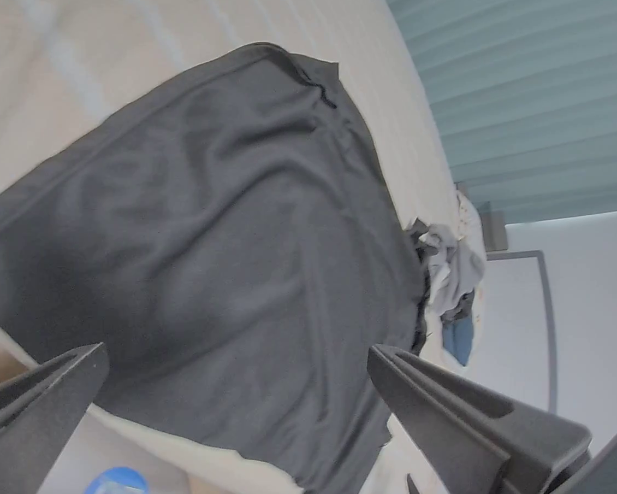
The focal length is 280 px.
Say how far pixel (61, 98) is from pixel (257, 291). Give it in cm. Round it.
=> 18 centimetres
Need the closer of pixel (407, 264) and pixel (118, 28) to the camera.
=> pixel (118, 28)
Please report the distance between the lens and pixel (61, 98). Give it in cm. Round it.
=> 10 centimetres
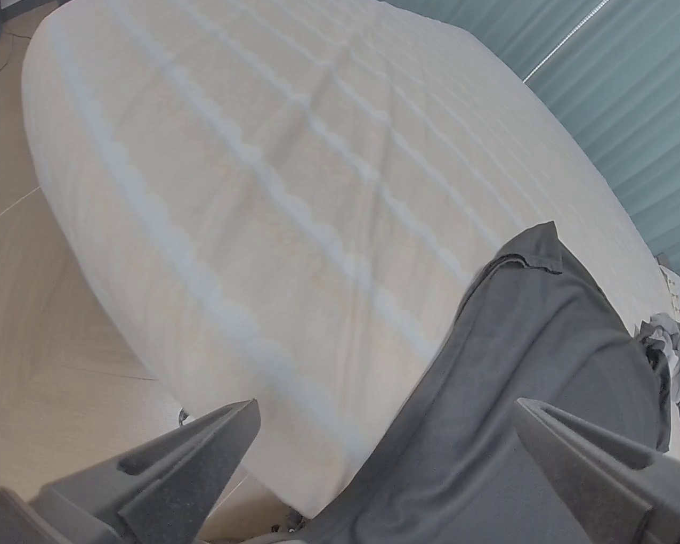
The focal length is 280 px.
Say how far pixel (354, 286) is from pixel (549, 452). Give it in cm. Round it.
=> 13 centimetres
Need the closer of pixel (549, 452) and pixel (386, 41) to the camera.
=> pixel (549, 452)
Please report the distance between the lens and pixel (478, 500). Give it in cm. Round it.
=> 13 centimetres
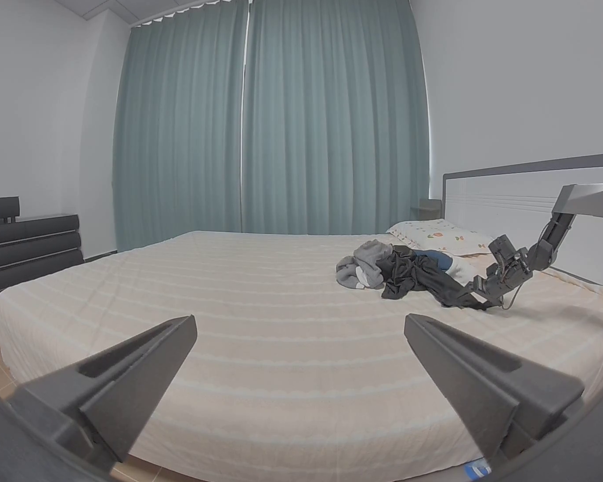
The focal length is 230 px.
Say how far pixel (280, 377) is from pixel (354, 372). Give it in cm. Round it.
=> 13 centimetres
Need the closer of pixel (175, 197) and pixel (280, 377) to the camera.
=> pixel (280, 377)
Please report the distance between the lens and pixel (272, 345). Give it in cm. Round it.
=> 46 centimetres
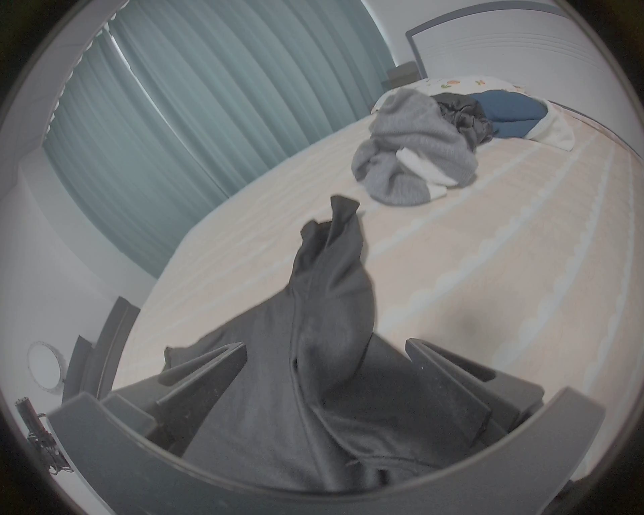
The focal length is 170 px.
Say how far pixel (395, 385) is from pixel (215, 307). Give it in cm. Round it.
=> 29 centimetres
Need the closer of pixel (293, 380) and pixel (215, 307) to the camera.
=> pixel (293, 380)
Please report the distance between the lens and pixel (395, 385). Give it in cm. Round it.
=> 10 centimetres
